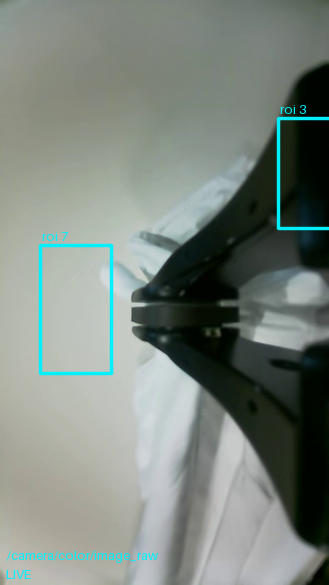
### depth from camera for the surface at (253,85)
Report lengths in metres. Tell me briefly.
Maybe 0.216 m.

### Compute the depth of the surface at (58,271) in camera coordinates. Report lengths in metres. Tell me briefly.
0.297 m or so.

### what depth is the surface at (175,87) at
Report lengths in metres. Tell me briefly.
Close to 0.235 m.

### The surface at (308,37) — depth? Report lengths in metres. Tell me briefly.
About 0.200 m from the camera.

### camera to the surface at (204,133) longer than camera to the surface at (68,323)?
No

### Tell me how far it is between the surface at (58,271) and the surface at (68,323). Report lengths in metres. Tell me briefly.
Around 0.063 m.

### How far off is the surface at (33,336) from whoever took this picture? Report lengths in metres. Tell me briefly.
Depth: 0.319 m.

